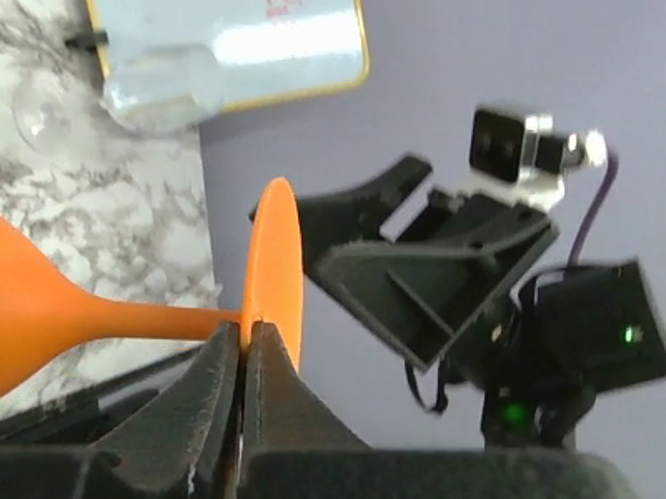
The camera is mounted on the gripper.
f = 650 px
### From the camera, how far is the spot at pixel (x=87, y=405)?
Approx. 0.608 m.

### The spot at pixel (x=382, y=57) or the spot at pixel (x=2, y=213): which one is farther away from the camera?
The spot at pixel (x=382, y=57).

### For this image, determine the depth of the spot at pixel (x=423, y=278).
Approx. 0.321 m.

### Check whether the distance from the camera to the spot at pixel (x=109, y=40) exceeds 1 m. Write 1 for yes and 0 for no.
0

### Checking: how far is the spot at pixel (x=109, y=40) from the spot at pixel (x=423, y=278)?
Approx. 0.463 m.

